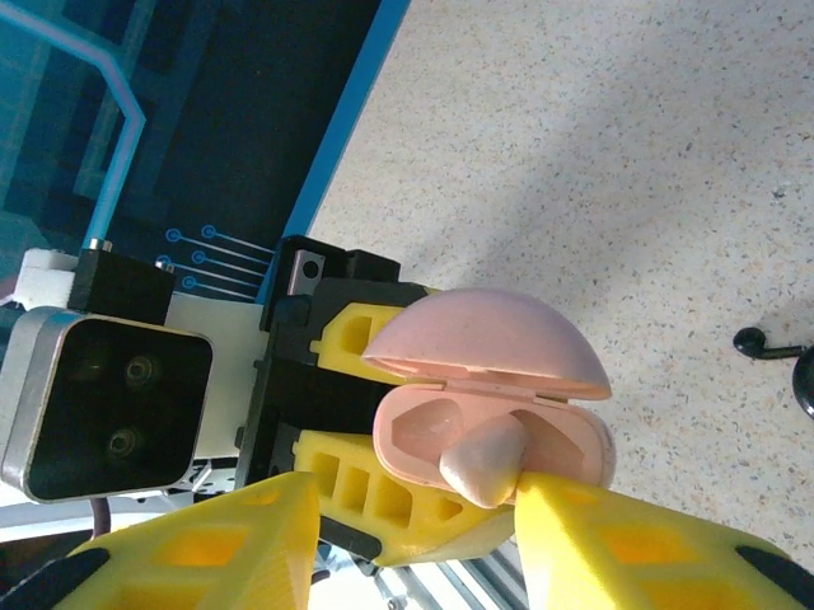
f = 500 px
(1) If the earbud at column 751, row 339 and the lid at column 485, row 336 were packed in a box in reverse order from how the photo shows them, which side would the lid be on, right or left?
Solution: right
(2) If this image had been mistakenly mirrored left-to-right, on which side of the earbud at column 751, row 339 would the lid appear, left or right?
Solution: right
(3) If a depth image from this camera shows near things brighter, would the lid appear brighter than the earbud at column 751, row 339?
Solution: yes
